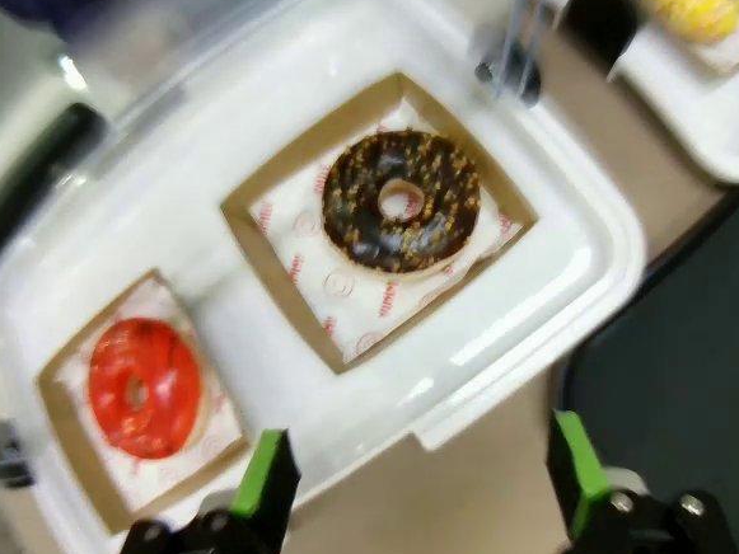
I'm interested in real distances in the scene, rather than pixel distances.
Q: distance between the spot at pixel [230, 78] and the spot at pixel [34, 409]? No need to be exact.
roughly 31 centimetres
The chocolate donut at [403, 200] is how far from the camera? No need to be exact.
Looks like 26 centimetres.
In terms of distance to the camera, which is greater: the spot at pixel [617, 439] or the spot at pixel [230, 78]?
It would be the spot at pixel [230, 78].
